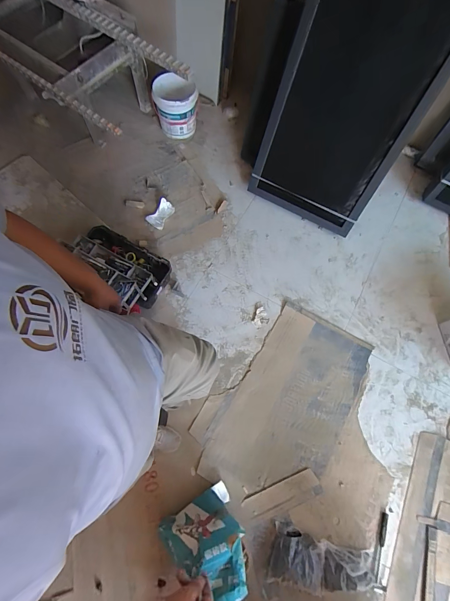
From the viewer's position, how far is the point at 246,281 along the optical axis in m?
1.658

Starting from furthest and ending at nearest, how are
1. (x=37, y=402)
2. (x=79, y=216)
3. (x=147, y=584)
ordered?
(x=79, y=216) → (x=147, y=584) → (x=37, y=402)

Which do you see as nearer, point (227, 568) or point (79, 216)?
point (227, 568)

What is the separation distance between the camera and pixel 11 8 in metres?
1.800

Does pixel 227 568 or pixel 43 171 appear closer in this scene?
pixel 227 568

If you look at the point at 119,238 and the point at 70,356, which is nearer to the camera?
the point at 70,356

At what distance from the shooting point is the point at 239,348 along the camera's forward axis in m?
1.526

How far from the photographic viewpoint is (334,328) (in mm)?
1576

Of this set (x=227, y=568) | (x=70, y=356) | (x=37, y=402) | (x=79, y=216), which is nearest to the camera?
(x=37, y=402)

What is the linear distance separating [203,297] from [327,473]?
0.994m

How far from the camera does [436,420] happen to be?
1419mm

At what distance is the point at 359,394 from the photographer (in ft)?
4.801

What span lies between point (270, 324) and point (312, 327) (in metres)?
0.211

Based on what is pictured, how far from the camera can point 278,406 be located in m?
1.439

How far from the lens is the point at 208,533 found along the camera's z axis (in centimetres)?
105.4

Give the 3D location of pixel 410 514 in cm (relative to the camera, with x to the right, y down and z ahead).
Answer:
(78.6, 90.5, 129.2)

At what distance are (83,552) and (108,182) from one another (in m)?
1.863

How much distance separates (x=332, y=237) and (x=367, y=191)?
291 mm

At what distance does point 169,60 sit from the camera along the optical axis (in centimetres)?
150.9

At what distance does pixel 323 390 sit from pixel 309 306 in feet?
1.382

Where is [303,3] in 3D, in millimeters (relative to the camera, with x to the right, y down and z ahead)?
(320, -1216, 1250)

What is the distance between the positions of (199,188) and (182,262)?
489 mm

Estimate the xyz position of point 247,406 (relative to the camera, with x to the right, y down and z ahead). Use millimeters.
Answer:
(105, 502, 1442)
